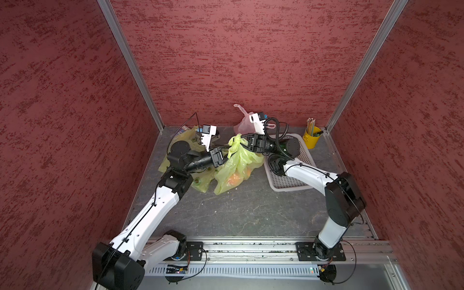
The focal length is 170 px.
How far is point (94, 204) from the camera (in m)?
0.688
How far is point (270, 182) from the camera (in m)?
0.856
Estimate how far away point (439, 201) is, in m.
0.584
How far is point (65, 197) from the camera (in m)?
0.572
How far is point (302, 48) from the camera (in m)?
0.848
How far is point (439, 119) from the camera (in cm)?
58.5
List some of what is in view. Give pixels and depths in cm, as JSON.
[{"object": "white slotted cable duct", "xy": [157, 270], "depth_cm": 71.6}, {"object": "colored pencils bundle", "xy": [311, 121], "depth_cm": 102.4}, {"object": "yellow pencil cup", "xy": [312, 142], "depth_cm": 107.1}]
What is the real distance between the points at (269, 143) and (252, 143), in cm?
6.7
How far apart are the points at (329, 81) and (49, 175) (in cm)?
126.5
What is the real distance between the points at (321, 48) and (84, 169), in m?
1.139
